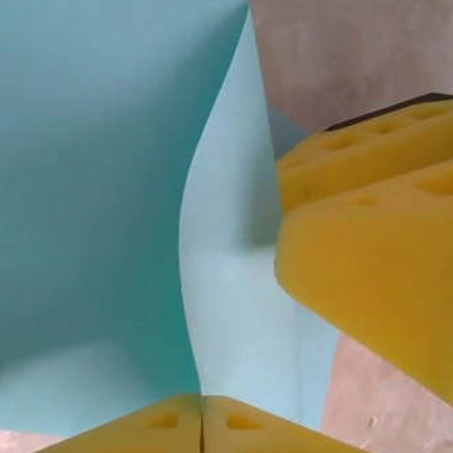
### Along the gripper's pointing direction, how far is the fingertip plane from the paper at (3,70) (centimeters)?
2.9 centimeters.

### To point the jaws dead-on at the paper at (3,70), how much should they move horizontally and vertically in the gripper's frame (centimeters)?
Left 3.7 centimeters, then up 5.6 centimeters.

